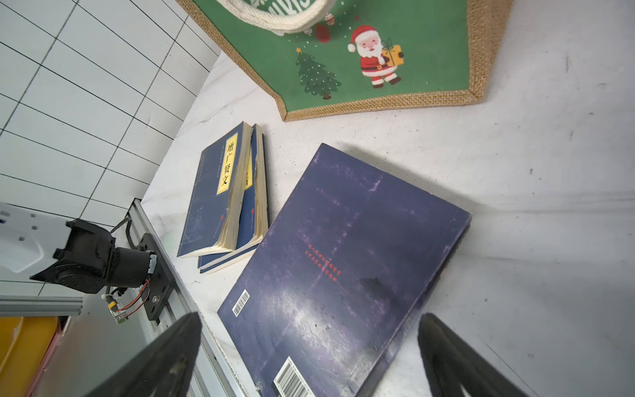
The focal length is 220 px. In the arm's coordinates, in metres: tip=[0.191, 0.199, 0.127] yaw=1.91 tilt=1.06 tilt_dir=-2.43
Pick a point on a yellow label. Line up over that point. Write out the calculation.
Yellow label: pixel (230, 145)
Spot straight below the gripper: (376, 325)
Error right in the image ≈ -0.196 m
Error up in the image ≈ 0.231 m
Image right, in the arm's axes = (cos(yaw), sin(yaw)) = (cos(1.91), sin(1.91)) = (-0.333, 0.943)
Image up, in the arm's axes = (-sin(yaw), cos(yaw)) = (-0.943, -0.333)
Move = error right × image right + error up × image up = -0.196 × (-0.333, 0.943) + 0.231 × (-0.943, -0.333) = (-0.153, -0.262) m
Target = tip + move = (0.191, 0.199) + (-0.153, -0.262) = (0.038, -0.063) m
Length of the move = √((-0.153)² + (-0.262)²) = 0.303 m
Lined up already (within 0.02 m)? 0.303 ≥ 0.02, so no
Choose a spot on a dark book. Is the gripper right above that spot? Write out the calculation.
Dark book: pixel (318, 312)
Spot straight below the gripper: (376, 325)
Error right in the image ≈ -0.047 m
Error up in the image ≈ 0.008 m
Image right, in the arm's axes = (cos(yaw), sin(yaw)) = (cos(1.91), sin(1.91)) = (-0.333, 0.943)
Image up, in the arm's axes = (-sin(yaw), cos(yaw)) = (-0.943, -0.333)
Move = error right × image right + error up × image up = -0.047 × (-0.333, 0.943) + 0.008 × (-0.943, -0.333) = (0.008, -0.047) m
Target = tip + move = (0.191, 0.199) + (0.008, -0.047) = (0.199, 0.152) m
Length of the move = √(0.008² + (-0.047)²) = 0.048 m
Lined up (within 0.02 m)? 0.048 ≥ 0.02, so no
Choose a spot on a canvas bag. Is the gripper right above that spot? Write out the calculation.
Canvas bag: pixel (440, 39)
Spot straight below the gripper: (376, 325)
Error right in the image ≈ 0.088 m
Error up in the image ≈ 0.181 m
Image right, in the arm's axes = (cos(yaw), sin(yaw)) = (cos(1.91), sin(1.91)) = (-0.333, 0.943)
Image up, in the arm's axes = (-sin(yaw), cos(yaw)) = (-0.943, -0.333)
Move = error right × image right + error up × image up = 0.088 × (-0.333, 0.943) + 0.181 × (-0.943, -0.333) = (-0.200, 0.023) m
Target = tip + move = (0.191, 0.199) + (-0.200, 0.023) = (-0.009, 0.222) m
Length of the move = √((-0.200)² + 0.023²) = 0.201 m
Lined up (within 0.02 m)? 0.201 ≥ 0.02, so no
